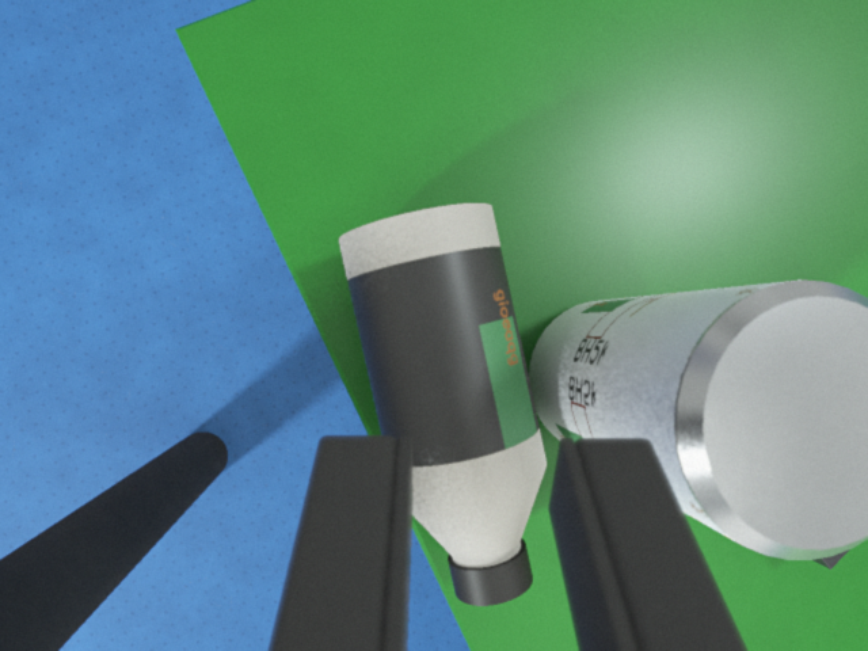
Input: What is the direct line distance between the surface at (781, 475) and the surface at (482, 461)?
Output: 8.5 centimeters
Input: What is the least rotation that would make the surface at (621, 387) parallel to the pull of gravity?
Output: 0 deg
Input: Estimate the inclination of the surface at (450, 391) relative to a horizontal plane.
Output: 8 deg
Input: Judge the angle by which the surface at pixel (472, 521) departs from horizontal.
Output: 33 deg
